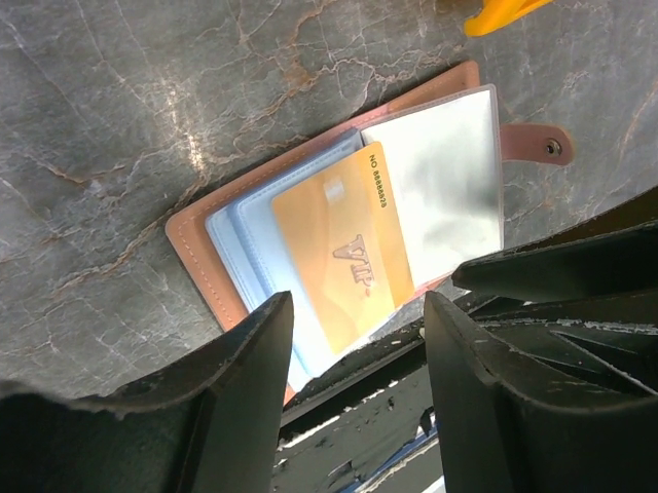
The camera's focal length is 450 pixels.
depth reading for the spot at pixel 587,274: 0.181 m
the spot at pixel 329,348 depth from viewpoint: 0.202 m
camera depth of the spot at pixel 445,366: 0.106 m
additional distance the spot at pixel 220,32 beyond the spot at pixel 194,467: 0.085 m
